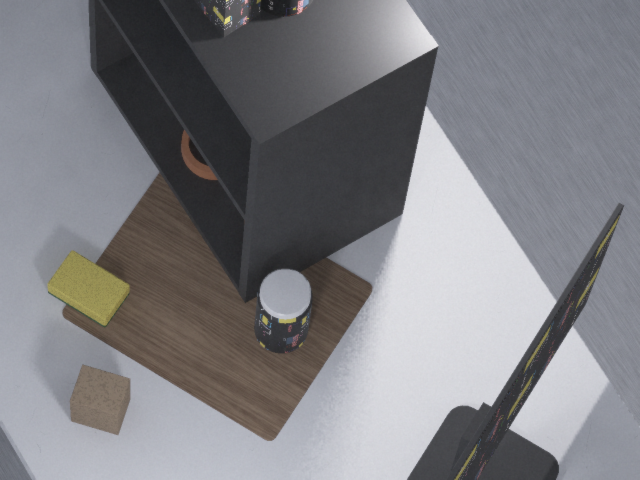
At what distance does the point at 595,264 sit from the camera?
12.126 ft

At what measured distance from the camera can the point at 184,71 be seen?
3862 mm

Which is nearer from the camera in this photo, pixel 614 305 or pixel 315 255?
pixel 315 255

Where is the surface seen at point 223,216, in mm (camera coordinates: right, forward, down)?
(-133, 4067, -32)

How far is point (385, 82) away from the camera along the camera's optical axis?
11.851 ft

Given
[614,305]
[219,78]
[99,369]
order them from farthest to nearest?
[614,305], [99,369], [219,78]

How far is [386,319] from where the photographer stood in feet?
13.27

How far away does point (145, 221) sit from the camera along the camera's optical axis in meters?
4.08

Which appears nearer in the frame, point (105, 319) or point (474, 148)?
point (105, 319)

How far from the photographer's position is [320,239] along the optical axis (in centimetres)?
398.9

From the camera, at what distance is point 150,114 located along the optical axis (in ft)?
13.52

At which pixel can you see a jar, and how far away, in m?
(283, 311), 3.884 m

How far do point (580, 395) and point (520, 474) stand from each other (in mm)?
146

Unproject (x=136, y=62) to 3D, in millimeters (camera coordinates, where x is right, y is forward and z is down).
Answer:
(-258, 4149, -250)

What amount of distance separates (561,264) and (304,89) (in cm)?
157.5

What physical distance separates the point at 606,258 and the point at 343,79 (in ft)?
5.20

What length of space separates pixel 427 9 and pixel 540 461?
1464 millimetres

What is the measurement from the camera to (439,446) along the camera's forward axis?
3.97 meters
